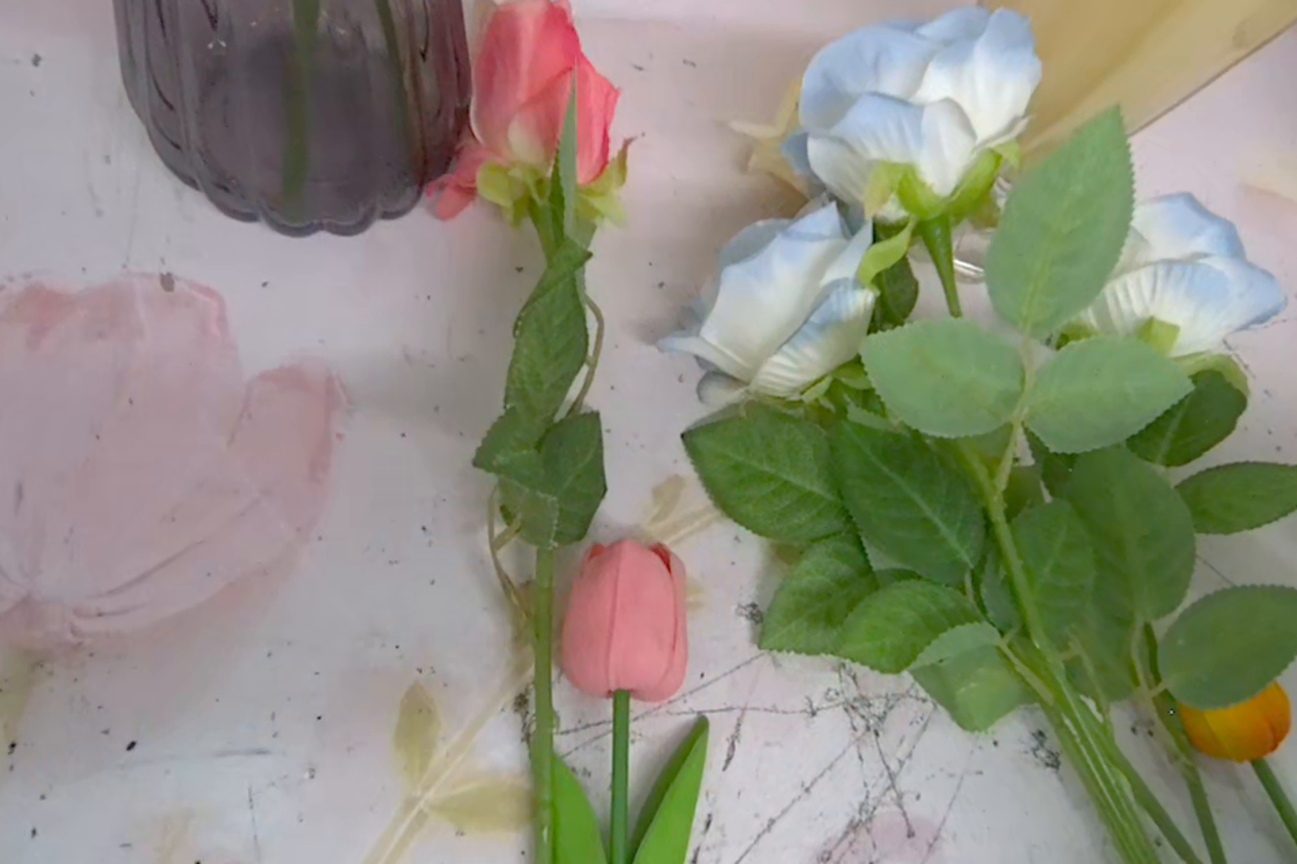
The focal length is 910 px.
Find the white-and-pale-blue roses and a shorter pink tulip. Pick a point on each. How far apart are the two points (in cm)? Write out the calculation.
White-and-pale-blue roses: at (914, 101), depth ≈ 25.8 cm
Shorter pink tulip: at (624, 614), depth ≈ 25.1 cm
Gap in the image plane ≈ 15.8 cm
Depth gap = 25.8 - 25.1 = 0.7 cm
Total distance = √(gap in the image plane² + depth gap²) = √(15.8² + 0.7²) = 15.8 cm
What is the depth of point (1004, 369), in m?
0.276
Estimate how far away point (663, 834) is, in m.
0.254
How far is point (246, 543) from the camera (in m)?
0.263
